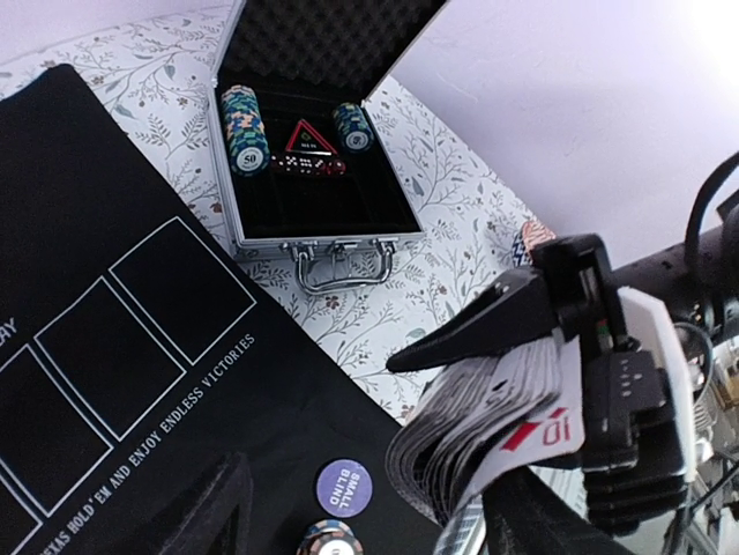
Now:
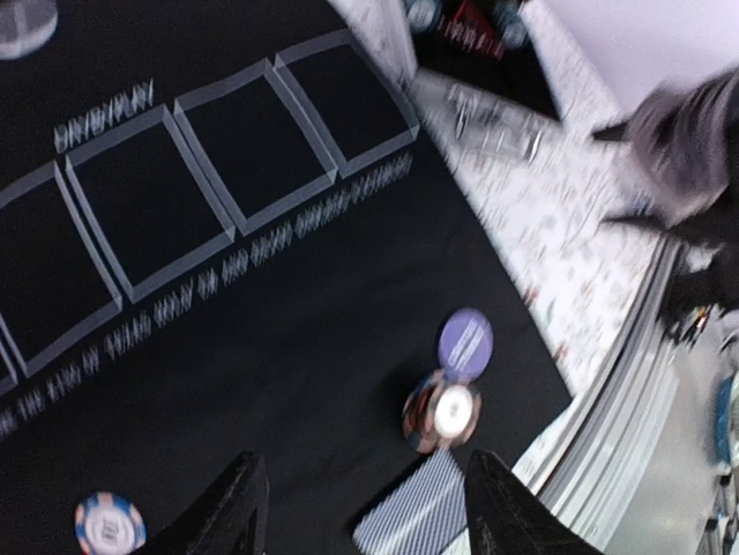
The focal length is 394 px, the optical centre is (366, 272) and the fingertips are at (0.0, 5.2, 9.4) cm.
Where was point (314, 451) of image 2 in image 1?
out of view
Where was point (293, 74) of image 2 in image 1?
[130, 273]
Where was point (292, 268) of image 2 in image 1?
[167, 461]
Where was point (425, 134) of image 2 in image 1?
[265, 297]
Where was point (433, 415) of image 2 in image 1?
out of view
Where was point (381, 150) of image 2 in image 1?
[225, 328]
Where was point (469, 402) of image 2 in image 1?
[349, 547]
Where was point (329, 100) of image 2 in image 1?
[166, 290]
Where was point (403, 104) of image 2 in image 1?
[238, 272]
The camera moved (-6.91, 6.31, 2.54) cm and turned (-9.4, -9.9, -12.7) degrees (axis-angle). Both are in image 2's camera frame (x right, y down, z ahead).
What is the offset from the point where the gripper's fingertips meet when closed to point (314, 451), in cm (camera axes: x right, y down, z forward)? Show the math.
In image 1: out of view, so can't triangulate
Depth by eye ≈ 20.9 cm
Right of the camera ≈ -2.9 cm
Down from the camera ≈ 10.3 cm
From the fingertips = (right, down, depth) - fingertips = (-2.9, 10.3, 20.9) - (0.0, 5.2, 9.4) = (-2.9, 5.1, 11.5) cm
Would the fingertips close on that exact spot? no
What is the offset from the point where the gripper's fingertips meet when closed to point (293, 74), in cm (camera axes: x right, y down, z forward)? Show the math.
In image 1: (130, 273)
Lens distortion: too large to triangulate
Depth by eye ≈ 25.5 cm
Right of the camera ≈ -5.2 cm
Down from the camera ≈ -14.2 cm
From the fingertips = (right, down, depth) - fingertips = (-5.2, -14.2, 25.5) - (0.0, 5.2, 9.4) = (-5.2, -19.4, 16.1) cm
Would the fingertips close on that exact spot? no
